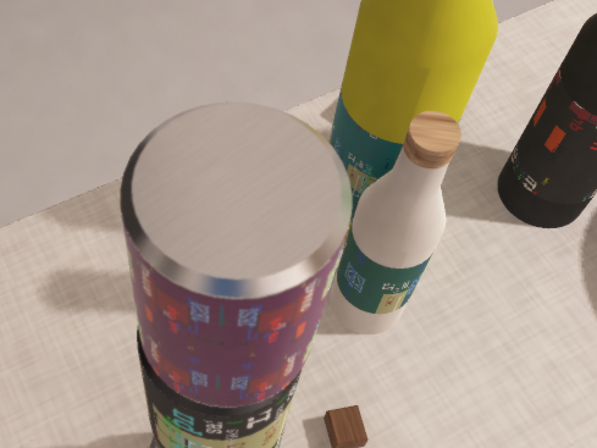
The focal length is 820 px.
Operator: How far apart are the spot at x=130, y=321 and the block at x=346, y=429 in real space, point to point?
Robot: 19.0 cm.
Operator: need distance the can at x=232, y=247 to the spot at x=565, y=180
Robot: 49.6 cm.
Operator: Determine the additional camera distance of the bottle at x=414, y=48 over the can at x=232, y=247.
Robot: 26.4 cm.
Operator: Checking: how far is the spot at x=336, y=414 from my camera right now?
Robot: 61.9 cm.
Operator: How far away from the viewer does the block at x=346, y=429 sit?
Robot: 61.4 cm.
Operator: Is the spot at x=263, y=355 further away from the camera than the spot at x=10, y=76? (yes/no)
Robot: No.
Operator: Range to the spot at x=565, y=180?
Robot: 68.5 cm.
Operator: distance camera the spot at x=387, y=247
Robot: 55.8 cm.
